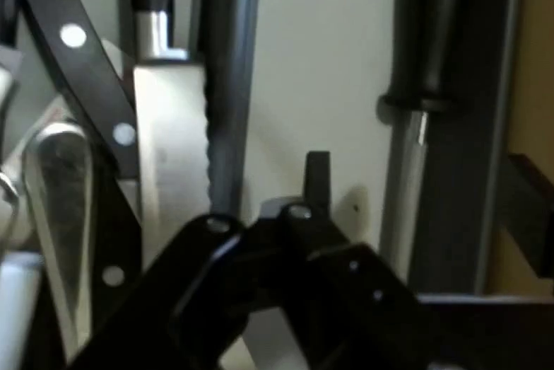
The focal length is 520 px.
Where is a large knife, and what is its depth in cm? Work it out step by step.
Pixel: (169, 73)
Edges: (134, 68), (200, 63)
Apparent size = √((200 − 134)² + (68 − 63)²) = 66 px
Real size ≈ 2.3 cm
Distance = focal length × real size ÷ apparent size = 520 × 2.3 ÷ 66 = 18.1 cm
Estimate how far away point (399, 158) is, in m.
0.255
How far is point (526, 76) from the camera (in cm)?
22.0
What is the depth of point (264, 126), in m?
0.229
